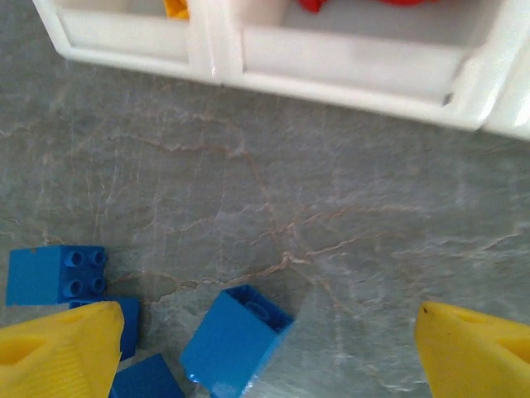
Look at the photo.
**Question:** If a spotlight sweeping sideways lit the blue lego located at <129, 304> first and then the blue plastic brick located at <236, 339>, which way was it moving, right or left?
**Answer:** Right.

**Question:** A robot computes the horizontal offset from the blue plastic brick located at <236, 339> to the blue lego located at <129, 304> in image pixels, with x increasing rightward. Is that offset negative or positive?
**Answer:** Negative.

